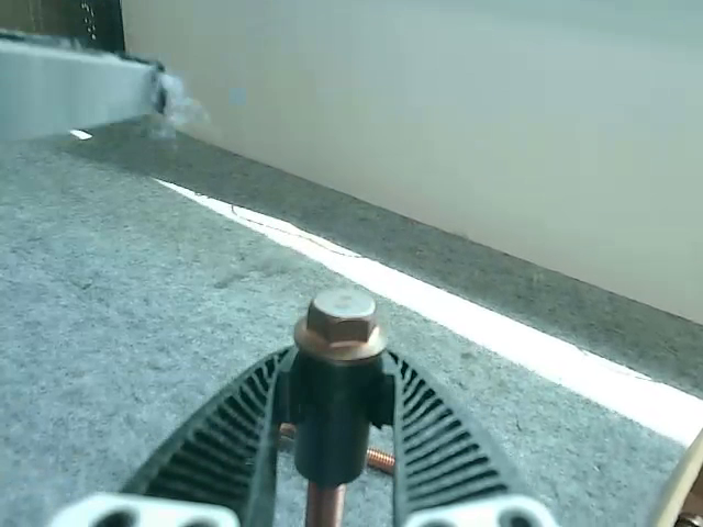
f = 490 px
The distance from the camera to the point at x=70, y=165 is 55 centimetres.
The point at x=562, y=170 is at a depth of 45 centimetres.
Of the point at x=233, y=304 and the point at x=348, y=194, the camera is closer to the point at x=233, y=304.
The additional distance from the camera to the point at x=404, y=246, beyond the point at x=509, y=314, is 8 centimetres.
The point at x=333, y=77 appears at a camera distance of 54 centimetres.
